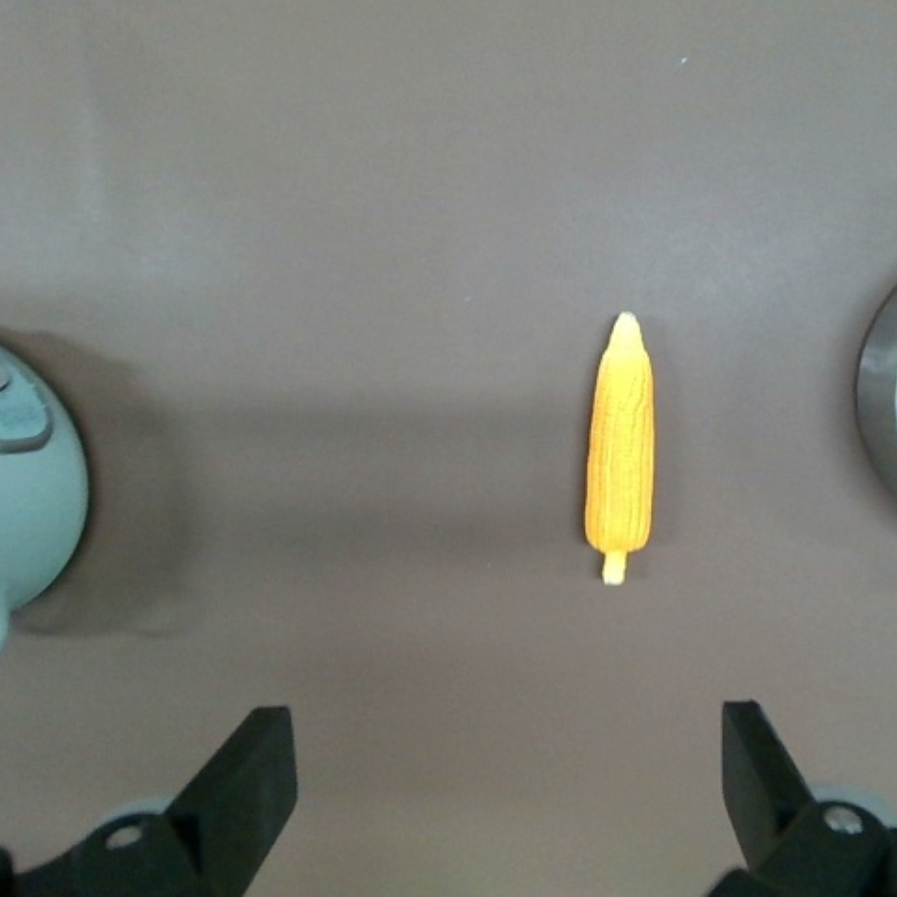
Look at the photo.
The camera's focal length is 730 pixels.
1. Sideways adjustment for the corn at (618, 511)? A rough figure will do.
6 cm to the right
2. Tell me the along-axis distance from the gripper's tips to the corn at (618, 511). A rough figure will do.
about 37 cm
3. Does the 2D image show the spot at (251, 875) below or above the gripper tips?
below
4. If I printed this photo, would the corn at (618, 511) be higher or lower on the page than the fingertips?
higher
